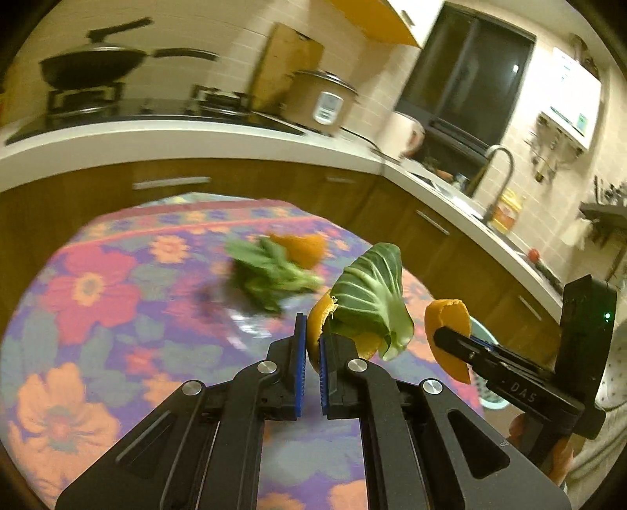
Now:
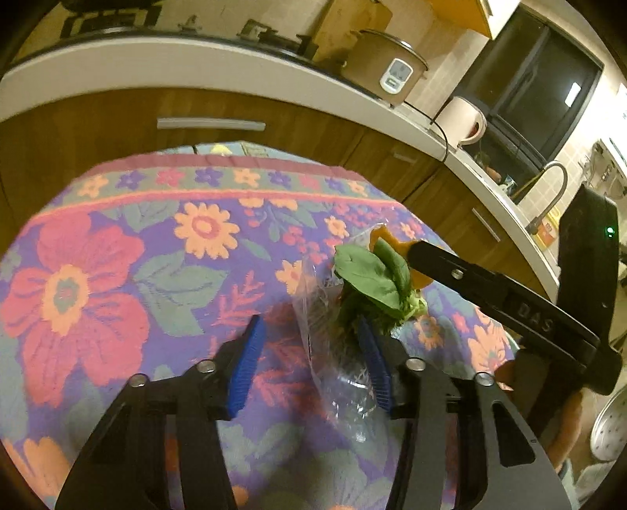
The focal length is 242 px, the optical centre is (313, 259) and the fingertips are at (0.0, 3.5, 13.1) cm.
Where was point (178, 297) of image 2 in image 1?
[153, 283]
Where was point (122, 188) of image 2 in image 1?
[118, 230]
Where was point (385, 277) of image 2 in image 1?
[265, 256]
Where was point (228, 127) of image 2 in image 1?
[183, 183]
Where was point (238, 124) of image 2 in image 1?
[190, 180]
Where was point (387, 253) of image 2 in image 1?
[264, 242]
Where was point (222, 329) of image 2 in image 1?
[177, 297]
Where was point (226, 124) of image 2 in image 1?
[181, 181]
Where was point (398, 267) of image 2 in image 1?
[272, 249]
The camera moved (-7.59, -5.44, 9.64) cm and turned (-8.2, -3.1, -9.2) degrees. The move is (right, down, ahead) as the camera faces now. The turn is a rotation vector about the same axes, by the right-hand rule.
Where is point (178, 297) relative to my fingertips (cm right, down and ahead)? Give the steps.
Match in image 1: (153, 283)
Lens distortion: large, but it mostly cancels out here
Corrected for the turn = (153, 283) rotated by (8.2, 3.1, 9.2) degrees = (172, 224)
Shift in y = 224 - 297 = -73 px
Pixels from centre = 224 - 259 = -35 px
Depth = (focal length * move down - pixels from centre * move ahead) / shift = (242 * (-5.44) - (-35) * 9.64) / (-73) = (-1316.48 - (-337.4)) / (-73) = -979.08 / (-73) = 13.4 cm
Right of the camera ~ -8.5 cm
Down from the camera ~ 2.4 cm
Offset = (right, down, depth) - fingertips = (-8.5, 2.4, 13.4) - (0.0, 3.5, 13.1) = (-8.5, -1.1, 0.3) cm
Between the fingers? no
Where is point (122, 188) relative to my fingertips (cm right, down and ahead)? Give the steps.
Match in image 1: (118, 230)
Lens distortion: too large to triangulate
Estimated depth ~ 14.9 cm
Right of the camera ~ -16.0 cm
Down from the camera ~ -5.9 cm
Offset = (right, down, depth) - fingertips = (-16.0, -5.9, 14.9) - (0.0, 3.5, 13.1) = (-16.0, -9.4, 1.8) cm
Between the fingers? no
